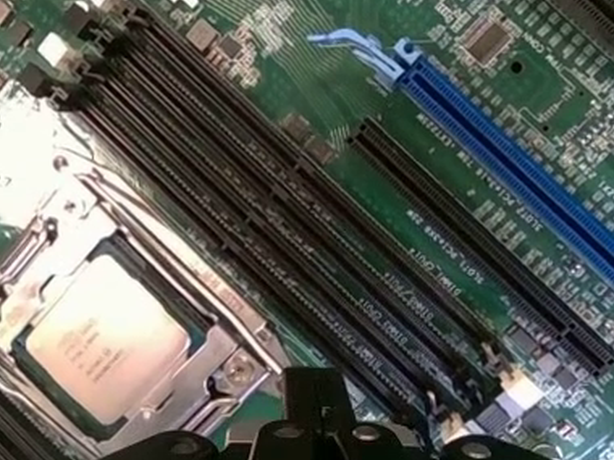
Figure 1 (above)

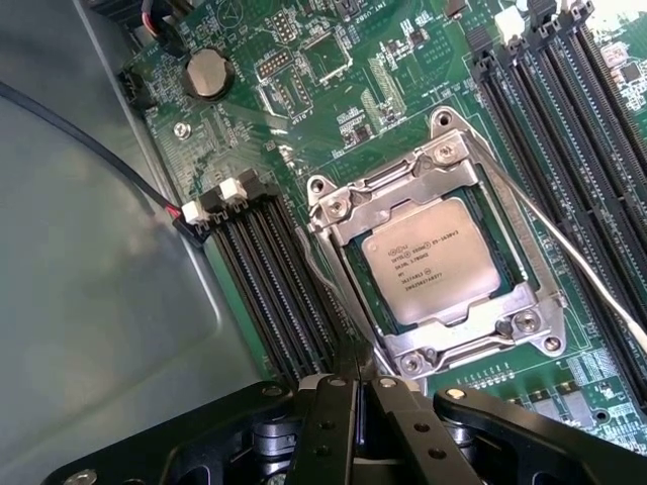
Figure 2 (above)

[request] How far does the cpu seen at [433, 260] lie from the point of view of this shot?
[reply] 15.1cm.
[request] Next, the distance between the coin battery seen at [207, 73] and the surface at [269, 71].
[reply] 2.8cm.
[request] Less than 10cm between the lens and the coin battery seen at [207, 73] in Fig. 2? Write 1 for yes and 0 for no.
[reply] 0
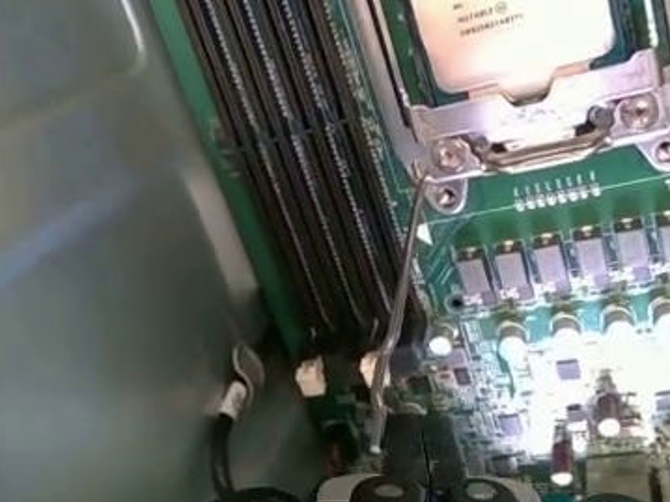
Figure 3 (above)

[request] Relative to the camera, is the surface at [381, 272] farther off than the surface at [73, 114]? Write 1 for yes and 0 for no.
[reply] 1
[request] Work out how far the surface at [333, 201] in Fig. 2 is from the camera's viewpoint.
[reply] 16.1cm.
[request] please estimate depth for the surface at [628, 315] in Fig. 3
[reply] 19.2cm.
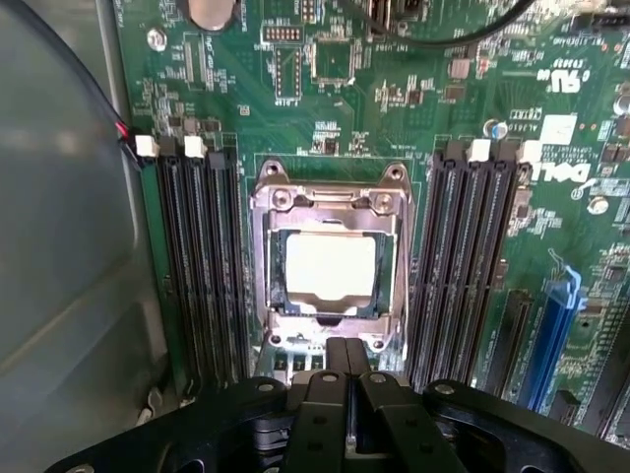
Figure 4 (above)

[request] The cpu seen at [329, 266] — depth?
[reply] 18.7cm.
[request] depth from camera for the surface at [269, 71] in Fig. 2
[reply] 16.9cm.
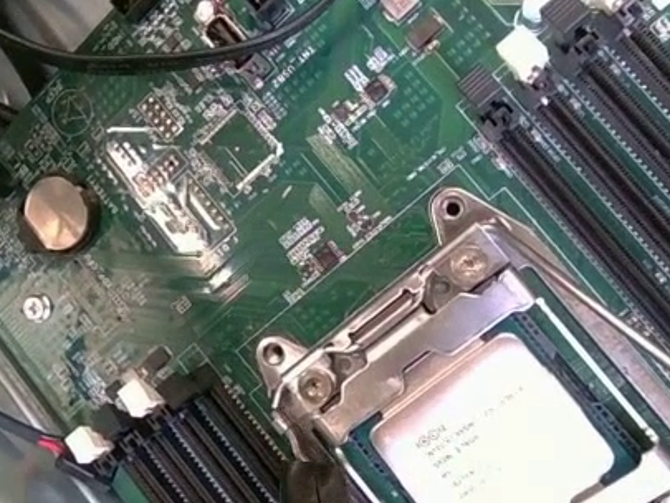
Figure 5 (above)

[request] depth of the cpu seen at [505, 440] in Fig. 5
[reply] 14.9cm.
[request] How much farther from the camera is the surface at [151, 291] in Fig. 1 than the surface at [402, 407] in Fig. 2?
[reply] 8.9cm.
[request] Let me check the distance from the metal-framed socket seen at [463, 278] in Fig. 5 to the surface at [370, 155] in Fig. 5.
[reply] 3.7cm.
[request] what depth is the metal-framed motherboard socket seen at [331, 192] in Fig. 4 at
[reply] 17.4cm.
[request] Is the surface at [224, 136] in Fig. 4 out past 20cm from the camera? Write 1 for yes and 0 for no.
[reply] 0
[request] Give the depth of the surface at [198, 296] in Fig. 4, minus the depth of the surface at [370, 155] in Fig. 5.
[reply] 4.4cm.
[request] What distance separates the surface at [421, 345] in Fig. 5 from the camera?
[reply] 15.2cm.
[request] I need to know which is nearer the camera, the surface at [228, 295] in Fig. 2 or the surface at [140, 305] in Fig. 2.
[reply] The surface at [140, 305] in Fig. 2.
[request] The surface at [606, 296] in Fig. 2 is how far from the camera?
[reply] 13.9cm.
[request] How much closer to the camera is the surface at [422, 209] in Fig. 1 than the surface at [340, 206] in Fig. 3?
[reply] 3.4cm.
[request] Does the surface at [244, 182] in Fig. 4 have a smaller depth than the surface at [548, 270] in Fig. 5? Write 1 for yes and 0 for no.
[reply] 0
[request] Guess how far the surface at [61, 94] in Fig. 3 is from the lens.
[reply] 16.4cm.
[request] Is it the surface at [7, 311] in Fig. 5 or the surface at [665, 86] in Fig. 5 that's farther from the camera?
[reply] The surface at [7, 311] in Fig. 5.
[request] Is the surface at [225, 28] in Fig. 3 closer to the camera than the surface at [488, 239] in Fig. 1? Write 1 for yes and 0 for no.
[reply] 0
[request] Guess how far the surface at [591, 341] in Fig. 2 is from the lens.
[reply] 14.5cm.
